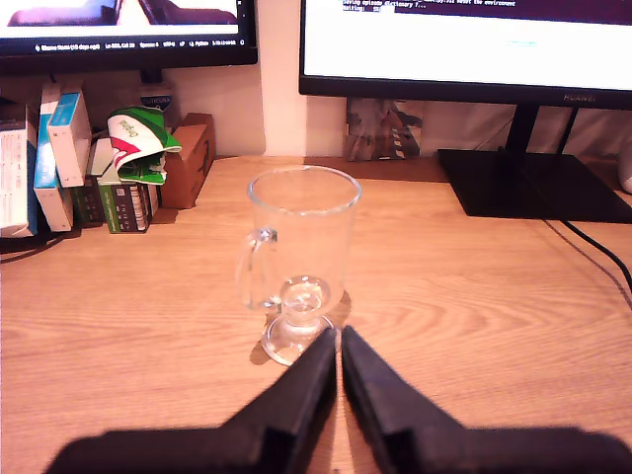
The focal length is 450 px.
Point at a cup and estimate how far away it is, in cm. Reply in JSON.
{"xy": [292, 262], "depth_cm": 23.7}
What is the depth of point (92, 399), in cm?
25.4
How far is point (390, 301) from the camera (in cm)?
34.3
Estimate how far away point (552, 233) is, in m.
0.447
